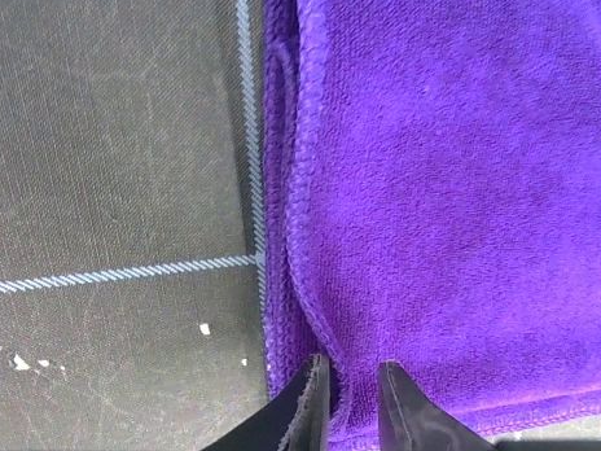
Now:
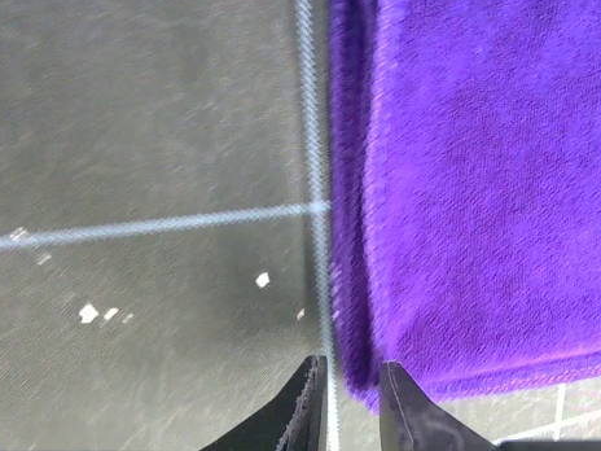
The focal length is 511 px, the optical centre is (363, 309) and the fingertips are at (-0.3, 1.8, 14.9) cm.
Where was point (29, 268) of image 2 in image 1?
out of view
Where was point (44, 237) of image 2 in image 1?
out of view
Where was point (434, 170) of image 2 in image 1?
[373, 205]
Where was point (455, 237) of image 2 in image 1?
[398, 274]
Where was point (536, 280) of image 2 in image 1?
[480, 317]
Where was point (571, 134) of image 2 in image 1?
[524, 171]
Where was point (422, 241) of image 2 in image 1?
[361, 277]
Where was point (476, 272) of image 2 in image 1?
[418, 309]
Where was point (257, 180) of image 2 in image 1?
[196, 232]
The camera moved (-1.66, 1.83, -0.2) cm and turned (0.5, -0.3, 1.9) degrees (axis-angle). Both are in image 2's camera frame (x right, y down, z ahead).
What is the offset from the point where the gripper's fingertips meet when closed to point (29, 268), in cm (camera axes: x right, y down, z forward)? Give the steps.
Match in image 1: out of view, so can't triangulate
Estimated depth ≈ 13.5 cm
Right of the camera ≈ -9.0 cm
Down from the camera ≈ -1.1 cm
From the fingertips = (right, down, depth) − fingertips = (-9.0, -1.1, 13.5) − (-0.3, 1.8, 14.9) = (-8.7, -2.9, -1.4) cm
Is that point where the fingertips would close? no
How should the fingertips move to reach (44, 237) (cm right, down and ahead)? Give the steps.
Match in image 1: out of view, so can't triangulate
Estimated depth ≈ 13.4 cm
Right of the camera = (x − centre x) × depth ÷ focal length = (44 − 363) × 13.4 ÷ 511 = -8.4 cm
Down from the camera = (y − centre y) × depth ÷ focal length = (237 − 309) × 13.4 ÷ 511 = -1.9 cm
From the fingertips = (right, down, depth) − fingertips = (-8.4, -1.9, 13.4) − (-0.3, 1.8, 14.9) = (-8.1, -3.7, -1.5) cm
Is that point where the fingertips would close? no
